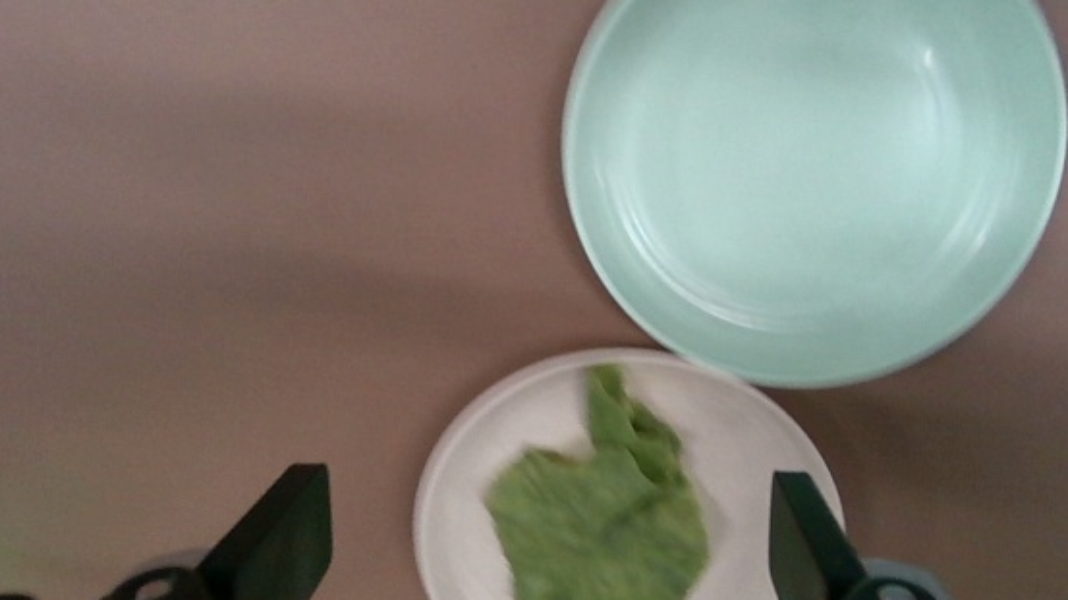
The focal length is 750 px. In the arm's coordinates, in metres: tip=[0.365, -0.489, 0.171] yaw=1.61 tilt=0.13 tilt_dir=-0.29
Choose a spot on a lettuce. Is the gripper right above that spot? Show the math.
Lettuce: at (601, 516)
Where the gripper would land: (593, 277)
Gap right in the picture ~ 0.003 m
Gap up in the picture ~ -0.110 m
Picture right, in the arm's axes = (cos(yaw), sin(yaw)) = (cos(1.61), sin(1.61)) = (-0.039, 0.999)
Picture up, in the arm's axes = (-sin(yaw), cos(yaw)) = (-0.999, -0.039)
Move = gap right * picture right + gap up * picture up = 0.003 * (-0.039, 0.999) + (-0.110) * (-0.999, -0.039) = (0.110, 0.007) m
Target = tip + move = (0.365, -0.489) + (0.110, 0.007) = (0.475, -0.482) m
Distance to move = sqrt(0.110**2 + 0.007**2) = 0.110 m
Lined up (within 0.02 m)? 0.110 >= 0.02, so no
